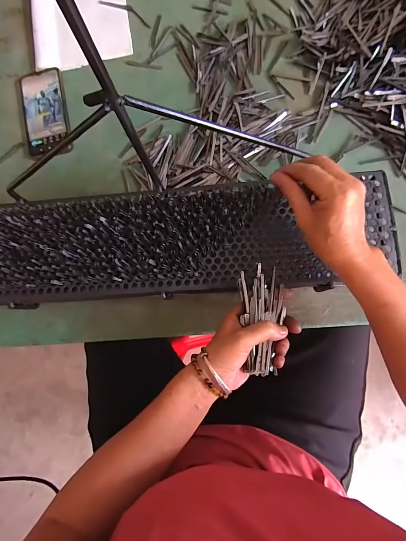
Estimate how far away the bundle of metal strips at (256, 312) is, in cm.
33.4
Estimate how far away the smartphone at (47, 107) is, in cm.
49.2
